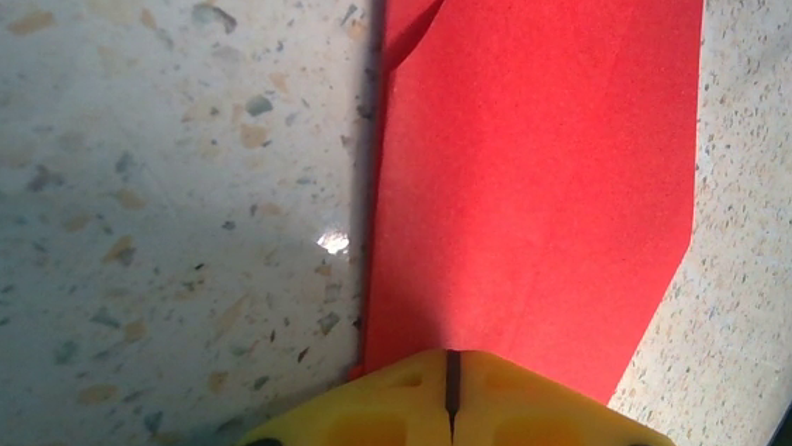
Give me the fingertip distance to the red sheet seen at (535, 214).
Something like 3.3 centimeters.
